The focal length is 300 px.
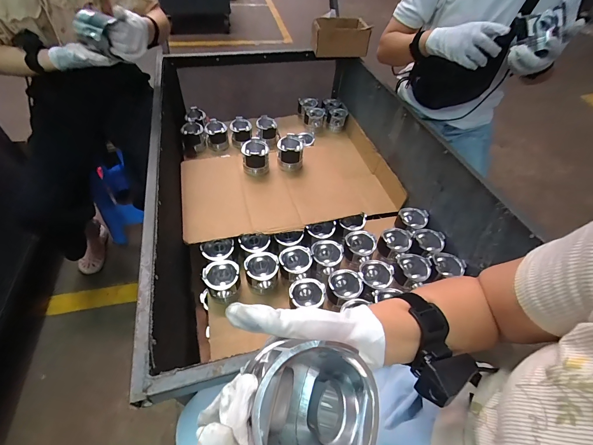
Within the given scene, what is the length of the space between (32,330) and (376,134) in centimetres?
145.0

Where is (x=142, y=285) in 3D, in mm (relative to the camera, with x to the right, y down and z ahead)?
(-240, 98, 462)

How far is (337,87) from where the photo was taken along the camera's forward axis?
4.425 ft

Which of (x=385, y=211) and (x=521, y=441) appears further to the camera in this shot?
(x=385, y=211)

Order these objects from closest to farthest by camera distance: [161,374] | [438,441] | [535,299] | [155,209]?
[535,299] < [438,441] < [161,374] < [155,209]

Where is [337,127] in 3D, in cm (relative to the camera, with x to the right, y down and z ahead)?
(18.2, -42.5, 132.7)

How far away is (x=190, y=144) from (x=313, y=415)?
110.3 cm

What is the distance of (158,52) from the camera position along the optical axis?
1.05 meters

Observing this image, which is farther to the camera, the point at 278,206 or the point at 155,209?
the point at 278,206

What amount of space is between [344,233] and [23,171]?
1094mm

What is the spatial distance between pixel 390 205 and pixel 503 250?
1.410 ft

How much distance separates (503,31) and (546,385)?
0.78 m

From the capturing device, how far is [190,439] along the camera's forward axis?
1.428ft

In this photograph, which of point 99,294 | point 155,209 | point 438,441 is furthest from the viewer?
point 99,294

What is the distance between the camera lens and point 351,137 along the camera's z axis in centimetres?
131.8

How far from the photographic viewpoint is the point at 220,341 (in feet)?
2.23

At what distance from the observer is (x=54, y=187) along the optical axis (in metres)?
1.07

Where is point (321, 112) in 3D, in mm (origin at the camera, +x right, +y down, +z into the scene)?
(113, -490, 1317)

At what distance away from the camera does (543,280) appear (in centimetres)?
26.9

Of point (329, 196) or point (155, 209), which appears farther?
point (329, 196)

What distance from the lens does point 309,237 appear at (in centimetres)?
81.4

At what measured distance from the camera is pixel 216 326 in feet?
2.29
